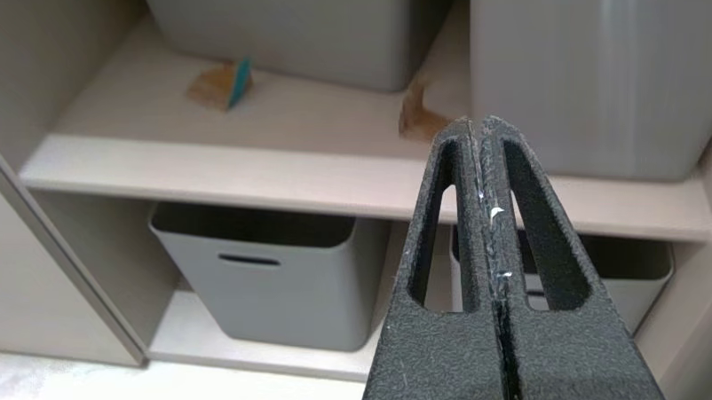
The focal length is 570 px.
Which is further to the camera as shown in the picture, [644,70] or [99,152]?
[99,152]

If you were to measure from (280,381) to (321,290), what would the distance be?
0.25 metres

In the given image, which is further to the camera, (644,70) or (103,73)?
(103,73)

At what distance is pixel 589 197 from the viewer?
0.56 m

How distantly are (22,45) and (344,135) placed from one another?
0.34 m

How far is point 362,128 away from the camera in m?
0.65

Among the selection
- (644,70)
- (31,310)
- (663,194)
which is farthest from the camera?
(31,310)

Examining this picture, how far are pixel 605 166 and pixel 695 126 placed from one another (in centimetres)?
9.3

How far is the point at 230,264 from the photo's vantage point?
29.63 inches

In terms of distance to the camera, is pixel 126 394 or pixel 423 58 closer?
pixel 423 58

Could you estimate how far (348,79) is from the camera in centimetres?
68.2

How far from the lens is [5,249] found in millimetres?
735

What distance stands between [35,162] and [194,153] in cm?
16.8

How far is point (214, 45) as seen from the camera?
0.72 m

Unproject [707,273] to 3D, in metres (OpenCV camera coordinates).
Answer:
(0.352, 0.075, 0.544)

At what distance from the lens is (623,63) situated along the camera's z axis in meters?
0.44

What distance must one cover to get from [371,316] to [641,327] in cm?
39.7

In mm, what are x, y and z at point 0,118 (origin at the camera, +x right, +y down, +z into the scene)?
(-353, -84, 613)

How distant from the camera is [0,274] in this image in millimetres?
790

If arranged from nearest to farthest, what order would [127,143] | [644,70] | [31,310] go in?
1. [644,70]
2. [127,143]
3. [31,310]

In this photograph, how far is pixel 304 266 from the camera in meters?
0.72

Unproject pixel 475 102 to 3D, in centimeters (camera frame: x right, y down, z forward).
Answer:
(11.1, -9.2, 52.4)

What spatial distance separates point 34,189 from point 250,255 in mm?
242
